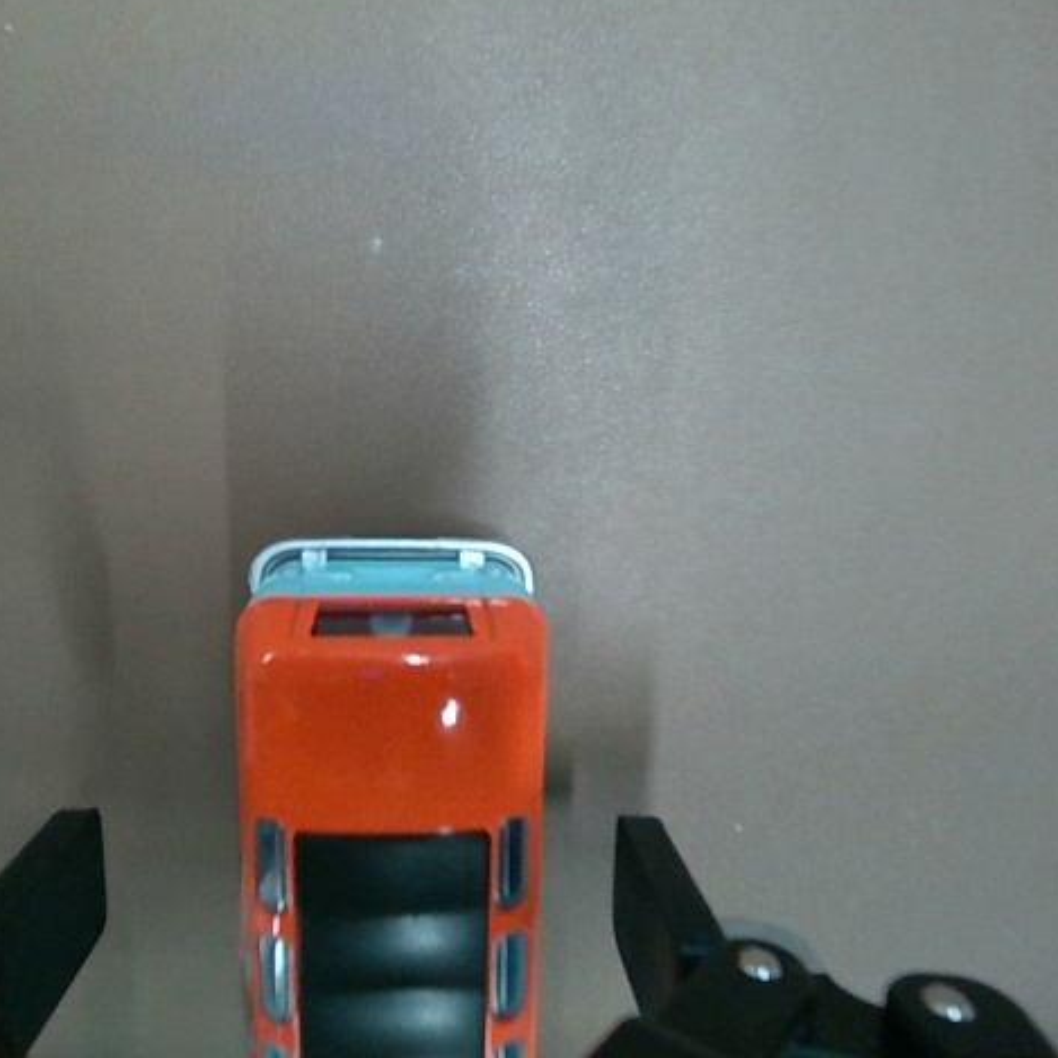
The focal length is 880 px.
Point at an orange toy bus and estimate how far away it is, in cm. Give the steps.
Location: (386, 653)
Endpoints: (242, 798), (540, 798)
Apparent size = 540 - 242 = 298 px
Actual size ≈ 4.2 cm
Distance from the camera = focal length · actual size / apparent size = 880 · 4.2 / 298 = 12.4 cm
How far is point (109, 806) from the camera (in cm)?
17.2
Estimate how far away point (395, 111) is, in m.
0.154
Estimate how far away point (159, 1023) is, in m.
0.180
